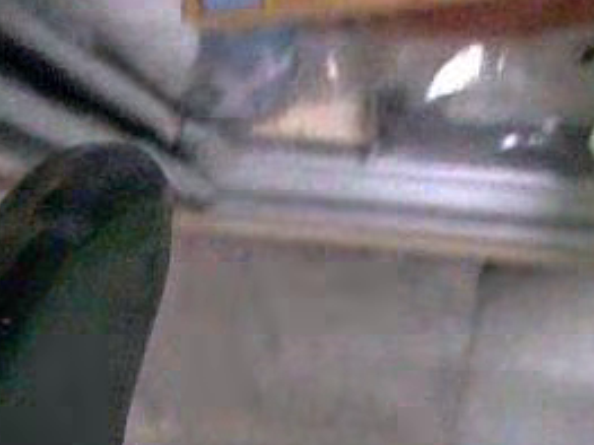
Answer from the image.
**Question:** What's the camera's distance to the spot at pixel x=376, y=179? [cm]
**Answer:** Roughly 58.3 cm

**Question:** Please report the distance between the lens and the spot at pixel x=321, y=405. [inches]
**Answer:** Roughly 26.2 in

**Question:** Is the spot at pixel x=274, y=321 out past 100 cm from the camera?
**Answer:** No

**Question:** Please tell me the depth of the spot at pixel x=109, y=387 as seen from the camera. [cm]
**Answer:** Roughly 8.9 cm

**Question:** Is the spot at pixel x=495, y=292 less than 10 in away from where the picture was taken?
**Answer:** No

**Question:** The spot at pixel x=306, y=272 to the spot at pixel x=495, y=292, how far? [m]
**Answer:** Roughly 0.137 m

